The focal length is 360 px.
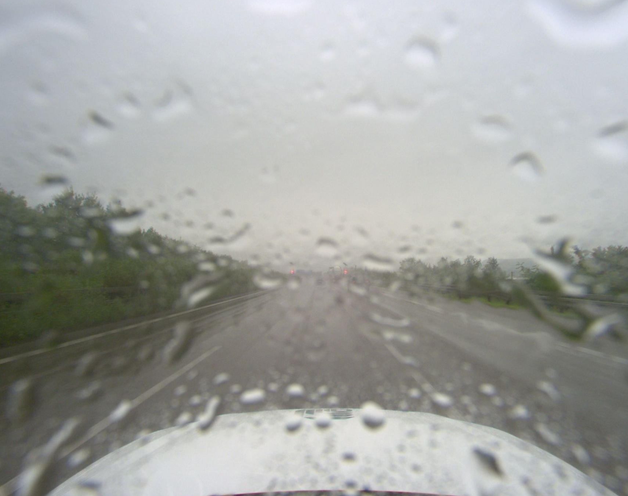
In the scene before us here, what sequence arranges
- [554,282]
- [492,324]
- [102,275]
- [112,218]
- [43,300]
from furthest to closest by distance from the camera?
[112,218], [554,282], [102,275], [492,324], [43,300]

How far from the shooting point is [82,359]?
33.0 feet

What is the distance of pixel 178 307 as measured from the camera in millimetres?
16797

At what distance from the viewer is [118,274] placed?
1319 cm

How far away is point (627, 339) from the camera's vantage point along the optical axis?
8113mm

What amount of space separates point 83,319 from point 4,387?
301cm

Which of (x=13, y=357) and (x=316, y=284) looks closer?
(x=13, y=357)

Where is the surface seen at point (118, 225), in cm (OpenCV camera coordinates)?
(-2689, -278, 4975)

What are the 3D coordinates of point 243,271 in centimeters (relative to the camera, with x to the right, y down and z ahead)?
(-618, 217, 3132)

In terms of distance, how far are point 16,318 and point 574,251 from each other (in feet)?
96.4

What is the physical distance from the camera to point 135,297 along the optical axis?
13191 mm

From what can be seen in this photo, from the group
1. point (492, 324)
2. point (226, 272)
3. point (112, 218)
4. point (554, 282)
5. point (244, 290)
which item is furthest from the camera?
point (112, 218)

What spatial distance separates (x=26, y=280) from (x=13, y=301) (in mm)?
579

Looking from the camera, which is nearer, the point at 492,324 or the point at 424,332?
the point at 424,332

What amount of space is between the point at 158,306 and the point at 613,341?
15.0 metres

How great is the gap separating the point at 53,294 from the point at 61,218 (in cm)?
3713

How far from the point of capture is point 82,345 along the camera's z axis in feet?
32.6

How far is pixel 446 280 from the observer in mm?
36905

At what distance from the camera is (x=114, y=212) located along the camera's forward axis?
48.9 meters

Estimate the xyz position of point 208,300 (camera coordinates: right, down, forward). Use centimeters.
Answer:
(-628, 313, 2096)

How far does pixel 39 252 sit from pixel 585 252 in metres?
48.4

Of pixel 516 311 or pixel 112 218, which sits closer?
pixel 516 311

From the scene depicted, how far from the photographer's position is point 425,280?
44343mm
